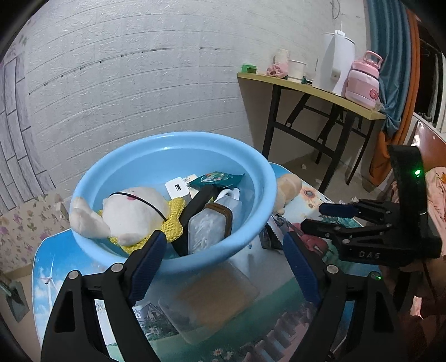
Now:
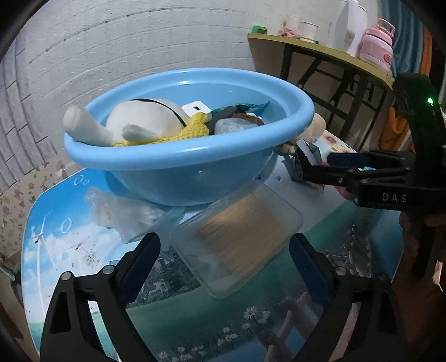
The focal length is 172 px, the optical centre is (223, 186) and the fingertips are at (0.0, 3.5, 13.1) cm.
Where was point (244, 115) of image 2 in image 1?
[214, 205]
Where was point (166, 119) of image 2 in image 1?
[149, 219]
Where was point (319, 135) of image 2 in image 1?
[295, 194]
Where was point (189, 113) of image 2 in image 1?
[170, 193]
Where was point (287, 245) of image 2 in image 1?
[249, 306]
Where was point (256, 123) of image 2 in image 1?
[224, 215]
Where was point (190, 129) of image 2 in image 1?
[168, 227]
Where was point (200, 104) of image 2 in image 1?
[180, 181]
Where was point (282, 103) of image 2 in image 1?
[254, 180]
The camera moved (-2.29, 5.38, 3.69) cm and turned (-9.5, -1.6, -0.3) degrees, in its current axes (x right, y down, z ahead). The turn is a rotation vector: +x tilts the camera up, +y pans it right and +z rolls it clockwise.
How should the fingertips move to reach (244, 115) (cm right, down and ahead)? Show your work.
Same point in image 1: (214, 205)
Lens distortion: too large to triangulate
Estimated depth ≈ 14.3 cm
Right of the camera ≈ 1.8 cm
Down from the camera ≈ -6.3 cm
From the fingertips = (right, down, depth) - fingertips = (1.8, -6.3, 14.3) - (0.0, 3.5, 13.1) = (1.8, -9.8, 1.2) cm
Would closing now pinch that exact spot? no
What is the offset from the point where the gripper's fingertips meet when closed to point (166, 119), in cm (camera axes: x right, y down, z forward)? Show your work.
Same point in image 1: (149, 219)
Lens distortion: too large to triangulate
Estimated depth ≈ 11.2 cm
Right of the camera ≈ -4.2 cm
Down from the camera ≈ -4.8 cm
From the fingertips = (right, down, depth) - fingertips = (-4.2, -4.8, 11.2) - (0.0, 3.5, 13.1) = (-4.2, -8.3, -1.9) cm
Would closing now pinch that exact spot? no
